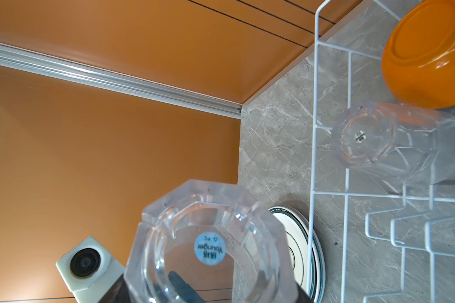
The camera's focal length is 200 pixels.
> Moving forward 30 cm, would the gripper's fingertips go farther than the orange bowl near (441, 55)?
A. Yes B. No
A
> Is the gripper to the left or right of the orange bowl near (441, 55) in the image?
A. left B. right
A
